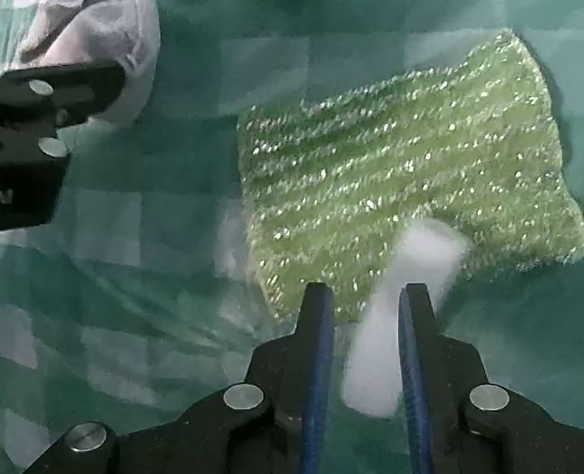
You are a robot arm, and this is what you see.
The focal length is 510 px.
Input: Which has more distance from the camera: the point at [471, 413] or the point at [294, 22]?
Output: the point at [294, 22]
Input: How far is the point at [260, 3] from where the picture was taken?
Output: 18.0 cm
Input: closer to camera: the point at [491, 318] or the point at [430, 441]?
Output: the point at [430, 441]
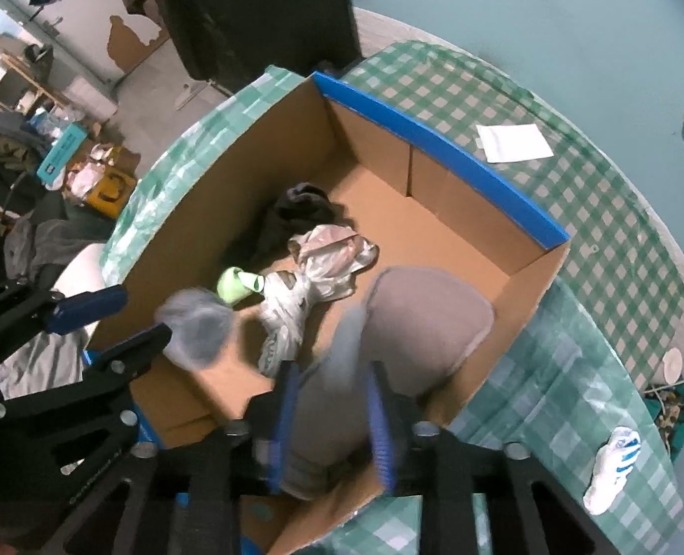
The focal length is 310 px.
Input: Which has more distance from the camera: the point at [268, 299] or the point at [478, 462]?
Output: the point at [268, 299]
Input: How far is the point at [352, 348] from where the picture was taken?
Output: 20.2 cm
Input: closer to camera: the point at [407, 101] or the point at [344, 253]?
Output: the point at [344, 253]
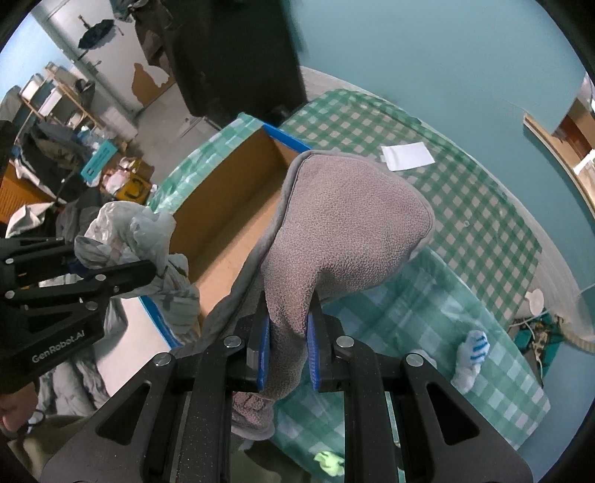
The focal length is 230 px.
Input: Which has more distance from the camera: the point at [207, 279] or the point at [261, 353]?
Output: the point at [207, 279]
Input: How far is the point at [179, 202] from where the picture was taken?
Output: 43.1 cm
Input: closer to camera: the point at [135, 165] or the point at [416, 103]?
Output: the point at [416, 103]
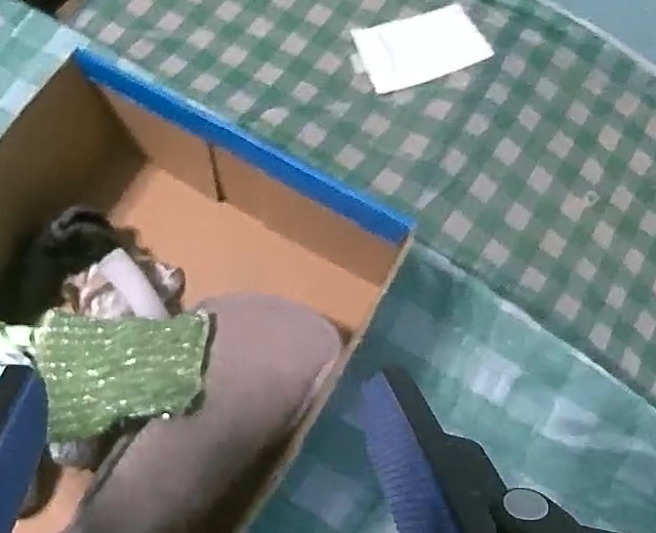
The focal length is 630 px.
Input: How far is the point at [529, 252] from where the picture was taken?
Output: 79.2 cm
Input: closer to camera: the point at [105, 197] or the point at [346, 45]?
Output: the point at [105, 197]
